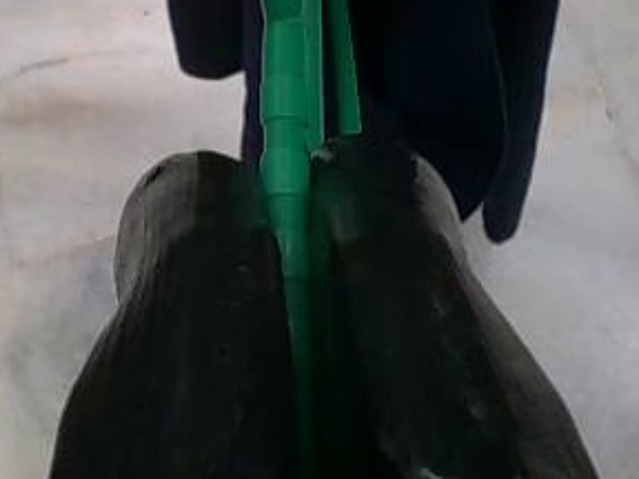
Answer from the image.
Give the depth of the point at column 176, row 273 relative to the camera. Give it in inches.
It's 3 in away.
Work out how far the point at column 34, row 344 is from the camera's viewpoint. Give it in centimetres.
Estimated at 85 cm.
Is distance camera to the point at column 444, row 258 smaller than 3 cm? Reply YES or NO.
NO.
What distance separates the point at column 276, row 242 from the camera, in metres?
Estimated at 0.08 m.
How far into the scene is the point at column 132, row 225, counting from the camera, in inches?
About 3 in from the camera.
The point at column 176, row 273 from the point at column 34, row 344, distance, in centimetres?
Estimated: 83 cm.
